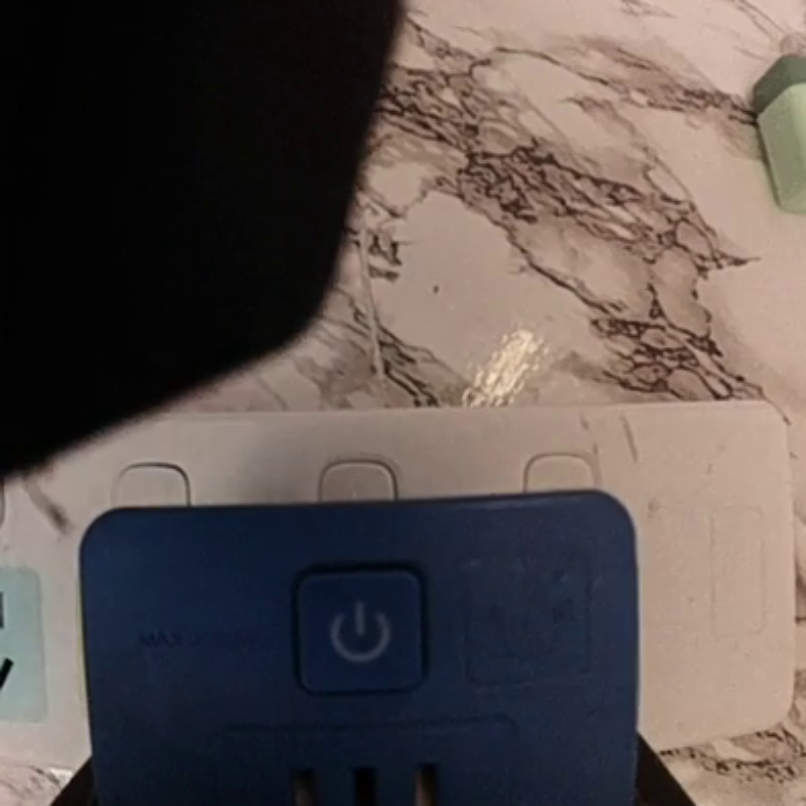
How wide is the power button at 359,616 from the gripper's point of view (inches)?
0.5 in.
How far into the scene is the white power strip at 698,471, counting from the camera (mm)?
136 mm.
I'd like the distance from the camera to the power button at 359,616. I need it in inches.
2.6 in.
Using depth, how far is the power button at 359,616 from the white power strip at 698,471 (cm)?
10.2 cm.
